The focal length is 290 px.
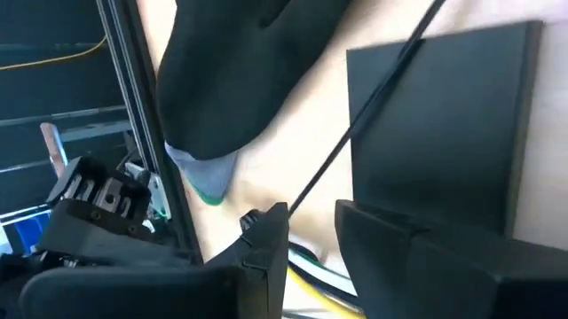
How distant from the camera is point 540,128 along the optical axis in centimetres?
6.9

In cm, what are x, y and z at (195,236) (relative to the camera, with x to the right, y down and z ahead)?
(-10.3, 8.6, 32.9)

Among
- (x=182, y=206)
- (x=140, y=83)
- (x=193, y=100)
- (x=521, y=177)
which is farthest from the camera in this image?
(x=182, y=206)

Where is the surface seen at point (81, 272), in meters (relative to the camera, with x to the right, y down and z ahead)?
(-0.025, 0.014, 0.035)

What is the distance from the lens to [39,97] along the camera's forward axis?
10.746 feet

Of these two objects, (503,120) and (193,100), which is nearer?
(503,120)

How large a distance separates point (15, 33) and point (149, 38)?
13.753 feet

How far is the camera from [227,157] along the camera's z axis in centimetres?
19.9

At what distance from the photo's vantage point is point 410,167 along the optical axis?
0.10 meters

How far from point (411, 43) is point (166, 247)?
0.431ft

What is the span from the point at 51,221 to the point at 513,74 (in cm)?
20.4

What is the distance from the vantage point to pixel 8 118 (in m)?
3.16

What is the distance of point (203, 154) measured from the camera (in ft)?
0.64

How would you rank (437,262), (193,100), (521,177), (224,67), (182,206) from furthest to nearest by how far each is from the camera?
(182,206), (193,100), (224,67), (521,177), (437,262)

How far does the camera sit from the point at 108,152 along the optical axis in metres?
3.04

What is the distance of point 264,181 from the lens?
180 millimetres

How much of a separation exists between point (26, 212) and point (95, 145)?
130.7 cm

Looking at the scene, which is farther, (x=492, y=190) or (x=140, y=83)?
(x=140, y=83)

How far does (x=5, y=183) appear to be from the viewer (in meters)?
3.21

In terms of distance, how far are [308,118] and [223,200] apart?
0.437 feet

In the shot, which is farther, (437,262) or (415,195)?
(415,195)

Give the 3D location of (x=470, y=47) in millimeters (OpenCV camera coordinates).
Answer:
(48, -30, 74)

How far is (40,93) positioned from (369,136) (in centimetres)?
433.8
